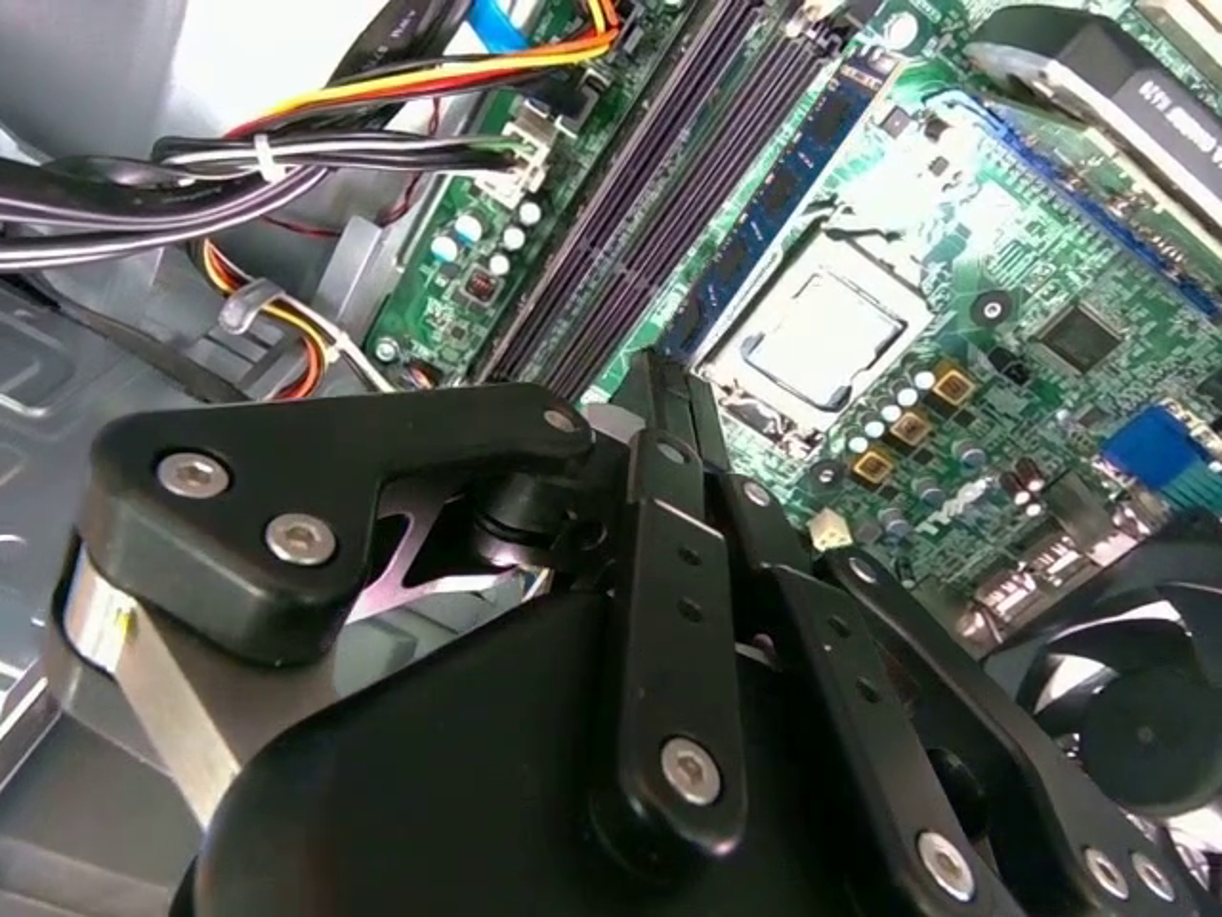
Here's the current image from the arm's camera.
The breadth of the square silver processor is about 0.06m.
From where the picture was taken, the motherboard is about 0.22m away.
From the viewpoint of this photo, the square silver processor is 0.23m away.
